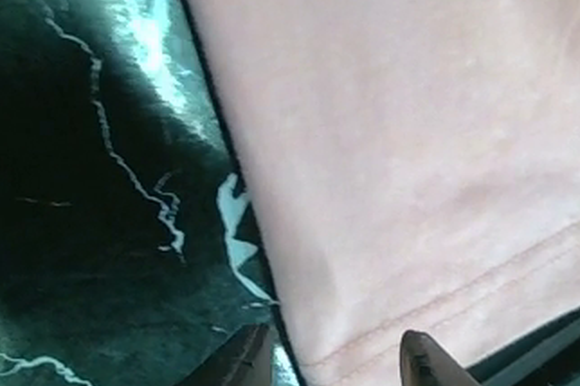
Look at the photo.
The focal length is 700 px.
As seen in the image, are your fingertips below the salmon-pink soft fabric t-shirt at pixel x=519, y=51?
yes
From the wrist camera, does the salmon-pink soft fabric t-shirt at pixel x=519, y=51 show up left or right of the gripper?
right
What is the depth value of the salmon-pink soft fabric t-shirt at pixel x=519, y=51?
roughly 17.2 centimetres
